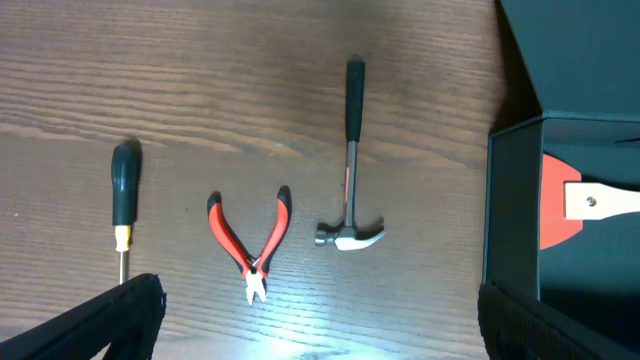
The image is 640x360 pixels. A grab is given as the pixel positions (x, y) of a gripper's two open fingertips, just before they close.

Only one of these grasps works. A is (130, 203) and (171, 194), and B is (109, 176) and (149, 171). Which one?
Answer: B

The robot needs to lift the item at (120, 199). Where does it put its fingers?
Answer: [[110, 199], [146, 199]]

